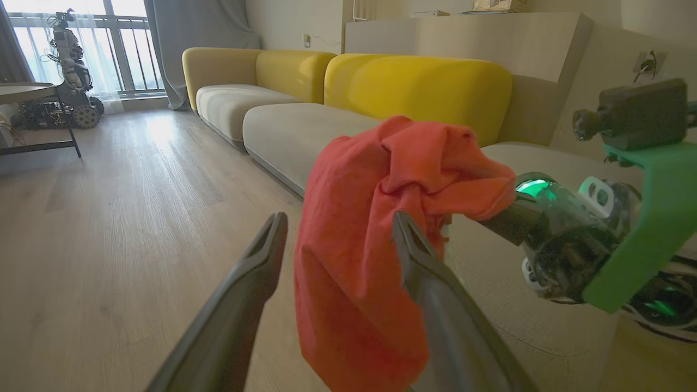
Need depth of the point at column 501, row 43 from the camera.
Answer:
About 123.4 cm
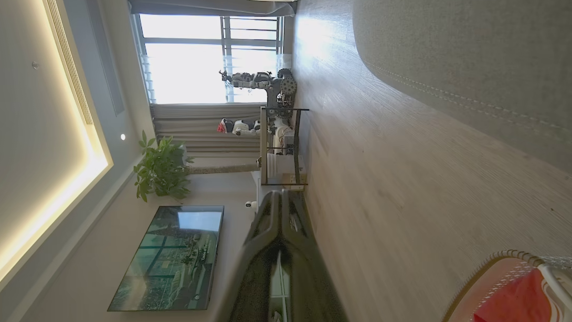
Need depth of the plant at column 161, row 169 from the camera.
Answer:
About 332.5 cm
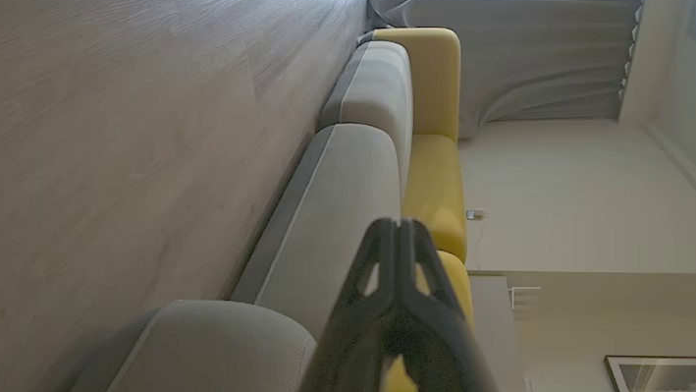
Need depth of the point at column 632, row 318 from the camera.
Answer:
About 259.0 cm
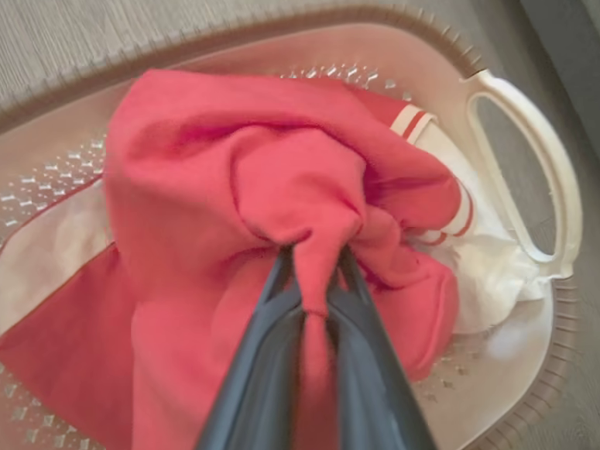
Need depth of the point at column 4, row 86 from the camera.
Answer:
About 29.6 cm
